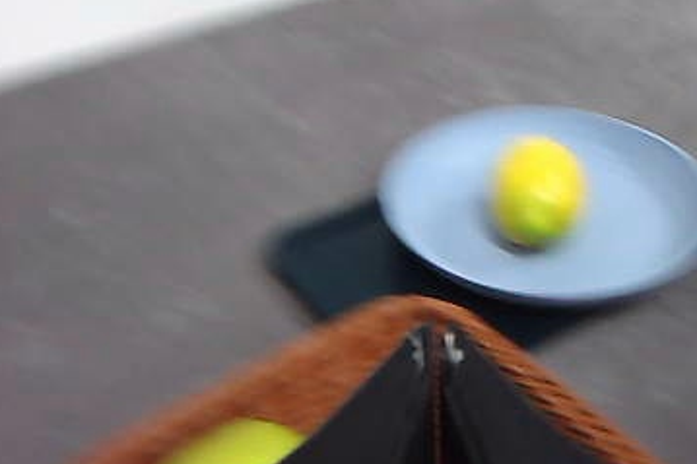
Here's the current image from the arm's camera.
The yellow lemon @ (538, 191) and the light blue plate @ (655, 220) are 9.2 centimetres apart.
A gripper closing on the yellow lemon @ (538, 191) needs an opening of about 5.7 centimetres.
The camera is separated from the yellow lemon @ (538, 191) by 51.3 centimetres.
The light blue plate @ (655, 220) appears at a camera distance of 55.7 centimetres.
